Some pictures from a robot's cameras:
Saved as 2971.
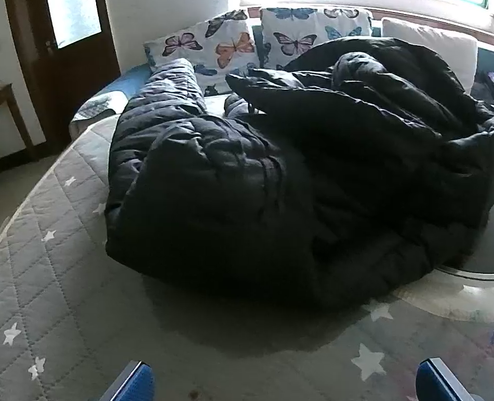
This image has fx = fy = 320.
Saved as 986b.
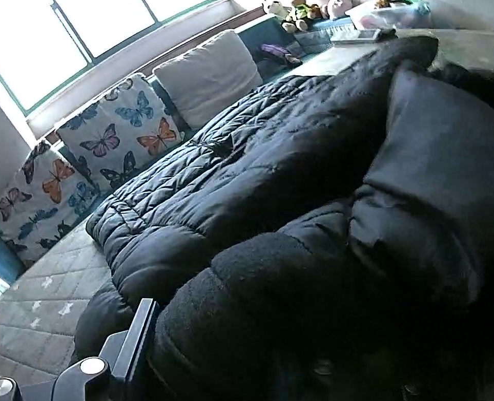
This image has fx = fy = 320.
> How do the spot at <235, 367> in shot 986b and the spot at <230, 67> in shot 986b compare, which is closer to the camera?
the spot at <235, 367> in shot 986b
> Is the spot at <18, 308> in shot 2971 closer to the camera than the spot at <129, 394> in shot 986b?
no
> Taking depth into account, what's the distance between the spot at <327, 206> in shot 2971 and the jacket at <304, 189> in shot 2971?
31 millimetres
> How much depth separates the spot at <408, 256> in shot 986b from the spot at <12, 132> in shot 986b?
1299 millimetres
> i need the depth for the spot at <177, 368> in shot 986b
94 millimetres
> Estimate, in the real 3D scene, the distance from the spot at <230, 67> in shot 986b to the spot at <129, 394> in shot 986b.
2262 millimetres
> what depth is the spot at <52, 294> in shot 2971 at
282 millimetres
